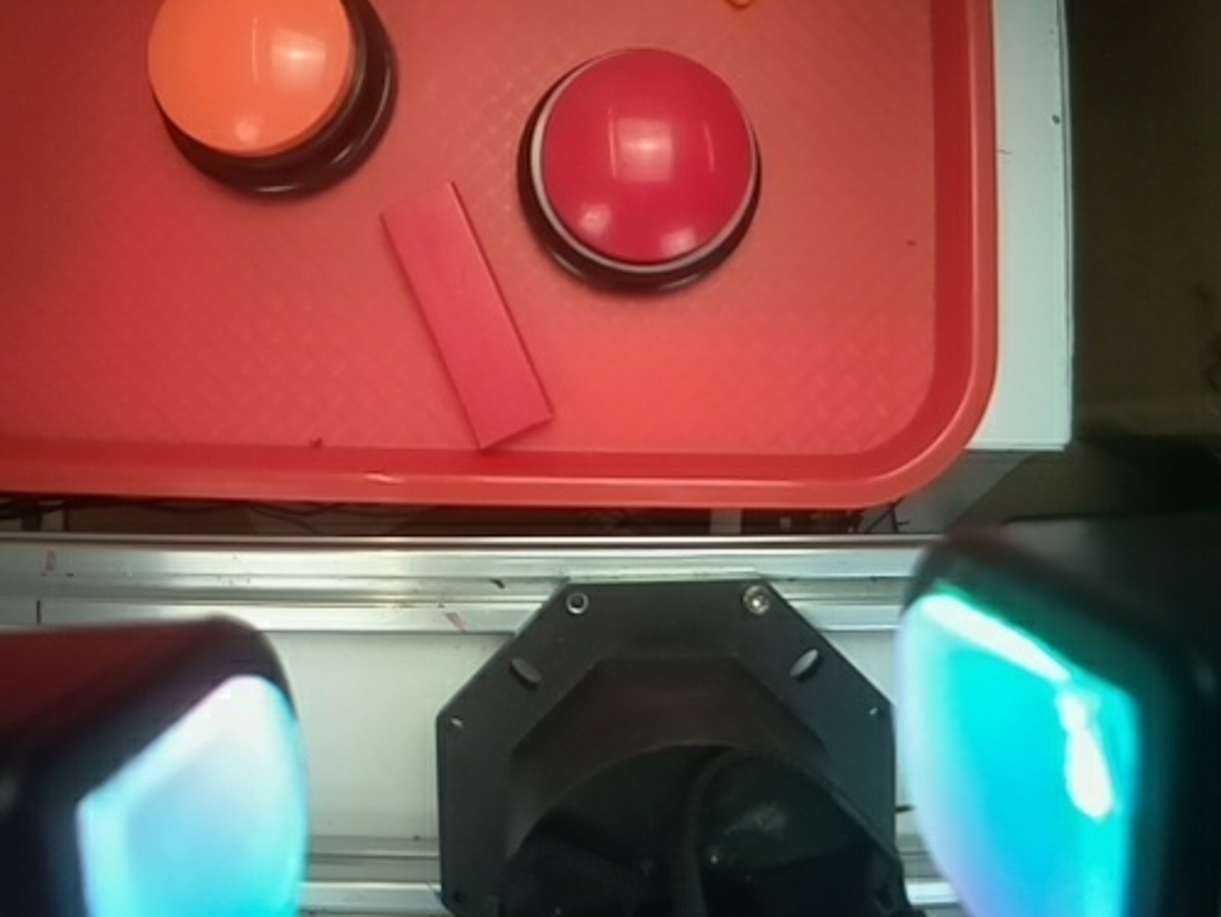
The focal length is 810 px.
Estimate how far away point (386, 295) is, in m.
0.293
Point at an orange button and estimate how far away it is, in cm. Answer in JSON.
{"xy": [258, 55], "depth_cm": 25.8}
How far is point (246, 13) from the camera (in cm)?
25.6
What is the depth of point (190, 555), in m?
0.286
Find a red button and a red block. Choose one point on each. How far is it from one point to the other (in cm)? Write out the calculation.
Red button: at (643, 163), depth ≈ 26.2 cm
Red block: at (464, 315), depth ≈ 28.2 cm
Gap across the image ≈ 7.8 cm
Depth gap = 28.2 − 26.2 = 2.0 cm
Straight-line distance = √(gap across the image² + depth gap²) = √(7.8² + 2.0²) = 8.1 cm
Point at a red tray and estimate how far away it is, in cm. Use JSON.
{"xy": [940, 145], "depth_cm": 30.0}
